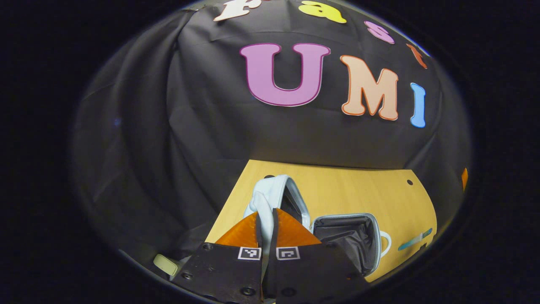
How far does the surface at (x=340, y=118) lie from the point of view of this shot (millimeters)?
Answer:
454
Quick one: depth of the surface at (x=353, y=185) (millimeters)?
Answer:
505
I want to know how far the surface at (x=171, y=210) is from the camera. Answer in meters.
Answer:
0.597
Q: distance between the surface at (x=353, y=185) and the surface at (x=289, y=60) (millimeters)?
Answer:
623
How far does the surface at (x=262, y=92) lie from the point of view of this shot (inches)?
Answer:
17.3
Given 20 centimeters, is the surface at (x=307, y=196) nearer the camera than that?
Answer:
no
